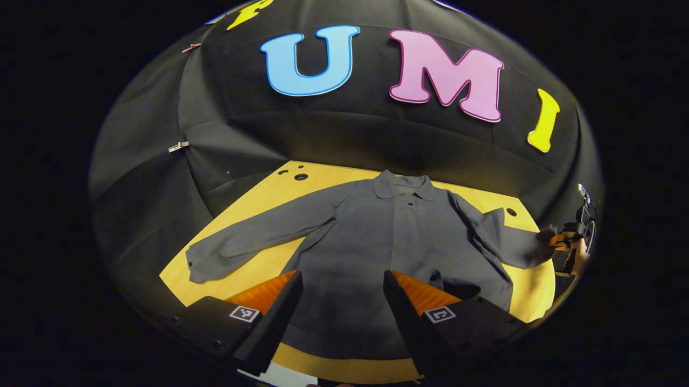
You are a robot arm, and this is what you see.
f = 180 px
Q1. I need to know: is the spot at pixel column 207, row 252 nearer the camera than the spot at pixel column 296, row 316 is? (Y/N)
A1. N.

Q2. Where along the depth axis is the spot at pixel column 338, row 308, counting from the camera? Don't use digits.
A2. Two hundred thirty-six millimetres.

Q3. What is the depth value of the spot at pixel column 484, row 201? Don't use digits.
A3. Four hundred seventy-nine millimetres.

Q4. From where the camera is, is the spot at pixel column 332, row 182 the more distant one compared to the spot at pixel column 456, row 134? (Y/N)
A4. Y.

